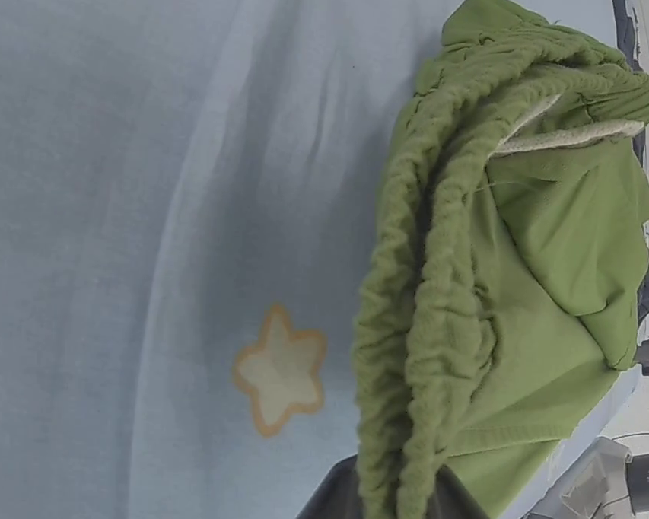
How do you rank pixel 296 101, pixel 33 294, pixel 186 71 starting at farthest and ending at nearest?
pixel 296 101 > pixel 186 71 > pixel 33 294

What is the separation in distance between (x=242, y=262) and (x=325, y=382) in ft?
0.163

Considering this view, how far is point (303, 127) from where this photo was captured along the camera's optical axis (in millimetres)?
123

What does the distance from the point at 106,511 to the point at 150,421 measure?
0.086 ft

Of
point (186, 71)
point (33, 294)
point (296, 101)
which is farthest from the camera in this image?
point (296, 101)

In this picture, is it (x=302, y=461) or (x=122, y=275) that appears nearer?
(x=122, y=275)

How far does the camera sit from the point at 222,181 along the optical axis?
0.106m

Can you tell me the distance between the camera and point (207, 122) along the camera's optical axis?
0.102 metres

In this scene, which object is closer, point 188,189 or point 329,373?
point 188,189

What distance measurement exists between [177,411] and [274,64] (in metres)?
0.102

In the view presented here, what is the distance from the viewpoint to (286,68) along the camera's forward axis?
11.8cm

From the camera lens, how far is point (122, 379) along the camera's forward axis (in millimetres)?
89

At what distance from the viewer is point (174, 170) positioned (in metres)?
0.097

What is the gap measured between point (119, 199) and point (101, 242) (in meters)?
0.011

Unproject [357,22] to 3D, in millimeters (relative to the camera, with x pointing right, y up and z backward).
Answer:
(10, 90, -136)

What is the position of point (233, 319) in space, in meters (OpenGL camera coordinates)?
(-0.025, -0.016, -0.109)

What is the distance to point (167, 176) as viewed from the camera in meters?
0.096

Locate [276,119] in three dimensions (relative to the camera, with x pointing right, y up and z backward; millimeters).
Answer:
(-15, 42, -117)

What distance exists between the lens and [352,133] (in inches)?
5.42

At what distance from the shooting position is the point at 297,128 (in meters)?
0.122

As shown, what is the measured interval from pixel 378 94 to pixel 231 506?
15.1 centimetres

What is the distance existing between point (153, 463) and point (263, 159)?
0.088m
